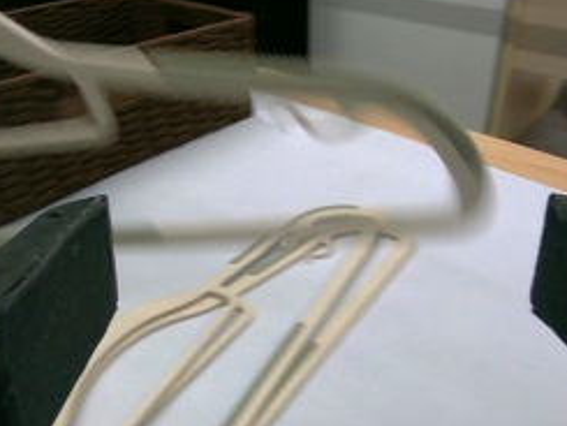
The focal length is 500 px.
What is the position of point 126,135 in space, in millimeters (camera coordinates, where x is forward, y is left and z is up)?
(491, 155, 77)

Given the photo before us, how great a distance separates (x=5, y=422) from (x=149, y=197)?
1.364ft

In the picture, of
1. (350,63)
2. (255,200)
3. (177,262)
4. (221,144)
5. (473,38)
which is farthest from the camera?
(350,63)

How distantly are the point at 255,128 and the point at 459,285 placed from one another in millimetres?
307

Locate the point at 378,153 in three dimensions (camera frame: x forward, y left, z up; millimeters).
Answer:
(511, -97, 60)

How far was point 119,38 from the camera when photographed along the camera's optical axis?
2.300 feet

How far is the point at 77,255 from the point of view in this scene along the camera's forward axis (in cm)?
8.2

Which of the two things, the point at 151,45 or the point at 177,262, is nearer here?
the point at 177,262

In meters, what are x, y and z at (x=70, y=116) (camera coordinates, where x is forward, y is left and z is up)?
(0.442, 0.190, 0.086)

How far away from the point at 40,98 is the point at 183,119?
0.500 ft

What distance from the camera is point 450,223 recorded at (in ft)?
1.338

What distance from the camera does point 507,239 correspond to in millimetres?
394

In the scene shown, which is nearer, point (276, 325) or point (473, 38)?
point (276, 325)

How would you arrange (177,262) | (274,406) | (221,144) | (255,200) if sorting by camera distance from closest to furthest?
(274,406) → (177,262) → (255,200) → (221,144)

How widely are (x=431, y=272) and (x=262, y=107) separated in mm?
335

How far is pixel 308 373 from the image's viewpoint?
30.4 cm

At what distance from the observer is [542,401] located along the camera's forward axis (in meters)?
0.282

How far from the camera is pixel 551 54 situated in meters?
1.358

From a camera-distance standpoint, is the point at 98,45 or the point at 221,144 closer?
the point at 221,144

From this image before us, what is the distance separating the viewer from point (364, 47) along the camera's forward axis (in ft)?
5.557

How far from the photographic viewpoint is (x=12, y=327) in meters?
0.064

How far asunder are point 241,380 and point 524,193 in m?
0.297

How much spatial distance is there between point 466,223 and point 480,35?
48.22 inches
